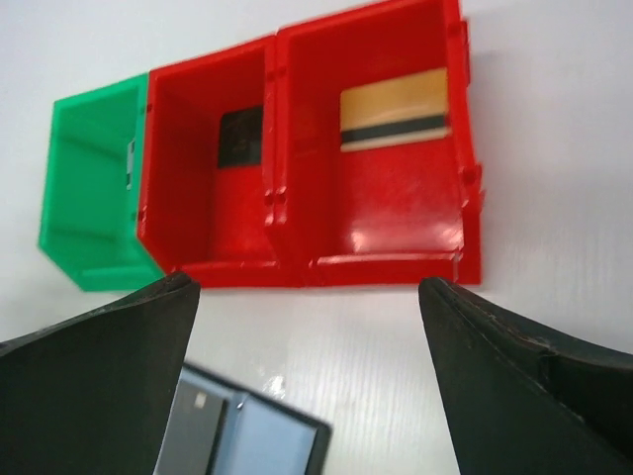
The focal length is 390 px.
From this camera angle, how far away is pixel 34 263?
1.535 feet

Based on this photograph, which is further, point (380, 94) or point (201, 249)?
point (201, 249)

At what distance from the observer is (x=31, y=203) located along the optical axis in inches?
19.26

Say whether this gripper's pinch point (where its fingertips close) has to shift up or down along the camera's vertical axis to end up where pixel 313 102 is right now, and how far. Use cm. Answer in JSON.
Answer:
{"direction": "up", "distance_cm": 11.7}

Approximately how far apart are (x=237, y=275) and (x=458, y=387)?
0.215m

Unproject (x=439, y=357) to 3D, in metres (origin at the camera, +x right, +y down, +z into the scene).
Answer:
(0.041, 0.040, 0.126)

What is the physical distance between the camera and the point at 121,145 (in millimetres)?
407

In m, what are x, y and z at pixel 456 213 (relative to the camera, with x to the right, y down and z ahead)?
(0.101, -0.015, 0.274)

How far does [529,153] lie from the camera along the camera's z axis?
10.48 inches

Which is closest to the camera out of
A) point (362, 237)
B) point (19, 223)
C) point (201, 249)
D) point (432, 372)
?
point (432, 372)

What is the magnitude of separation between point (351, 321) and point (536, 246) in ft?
0.456

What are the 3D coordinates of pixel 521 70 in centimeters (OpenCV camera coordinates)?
(15.0, -11.8, 27.7)

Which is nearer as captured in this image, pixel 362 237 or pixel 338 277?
pixel 338 277

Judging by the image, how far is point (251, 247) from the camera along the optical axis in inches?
13.34

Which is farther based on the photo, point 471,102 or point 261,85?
point 261,85

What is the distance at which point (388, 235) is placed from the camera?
29.1 cm

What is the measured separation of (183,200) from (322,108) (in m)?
0.138

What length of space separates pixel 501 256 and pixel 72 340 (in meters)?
0.255

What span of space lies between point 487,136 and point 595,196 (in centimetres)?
8.0

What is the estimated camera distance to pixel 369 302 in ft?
0.968

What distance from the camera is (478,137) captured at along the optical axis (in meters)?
0.282

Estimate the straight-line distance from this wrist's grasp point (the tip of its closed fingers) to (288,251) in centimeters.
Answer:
11.5

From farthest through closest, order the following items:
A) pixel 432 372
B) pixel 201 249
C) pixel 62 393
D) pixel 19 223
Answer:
pixel 19 223 → pixel 201 249 → pixel 432 372 → pixel 62 393

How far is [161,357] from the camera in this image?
11.5 cm

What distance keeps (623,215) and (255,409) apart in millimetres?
294

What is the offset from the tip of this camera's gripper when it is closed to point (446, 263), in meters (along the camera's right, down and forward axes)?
(0.085, 0.000, 0.092)

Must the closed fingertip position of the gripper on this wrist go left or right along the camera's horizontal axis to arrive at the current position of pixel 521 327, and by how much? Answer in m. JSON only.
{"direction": "right", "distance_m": 0.051}
